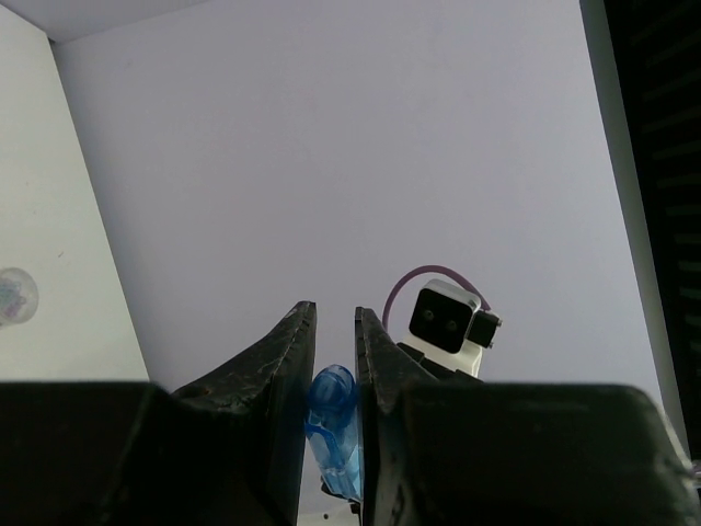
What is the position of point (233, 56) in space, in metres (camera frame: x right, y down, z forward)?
(-0.199, -0.358, 0.727)

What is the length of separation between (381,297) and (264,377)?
0.685 metres

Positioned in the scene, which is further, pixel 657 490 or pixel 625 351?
pixel 625 351

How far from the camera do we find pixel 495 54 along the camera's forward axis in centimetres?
71.9

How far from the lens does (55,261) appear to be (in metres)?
0.577

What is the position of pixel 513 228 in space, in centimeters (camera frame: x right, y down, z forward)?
(28.3, -6.7, 74.8)

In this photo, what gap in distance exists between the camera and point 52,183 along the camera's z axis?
61.1 cm

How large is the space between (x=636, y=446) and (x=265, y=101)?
30.71 inches

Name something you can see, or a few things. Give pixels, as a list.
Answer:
- clear-grey roll (13,296)

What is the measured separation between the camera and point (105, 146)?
74.4 centimetres

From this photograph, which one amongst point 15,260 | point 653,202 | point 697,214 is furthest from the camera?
point 653,202

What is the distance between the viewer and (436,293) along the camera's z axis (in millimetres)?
303

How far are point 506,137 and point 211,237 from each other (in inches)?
21.21

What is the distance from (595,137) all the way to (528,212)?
0.169 m

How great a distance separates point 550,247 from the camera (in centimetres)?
75.0

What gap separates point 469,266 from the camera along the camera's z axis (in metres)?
0.756

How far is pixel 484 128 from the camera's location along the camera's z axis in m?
0.732

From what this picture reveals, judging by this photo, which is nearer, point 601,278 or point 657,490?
point 657,490
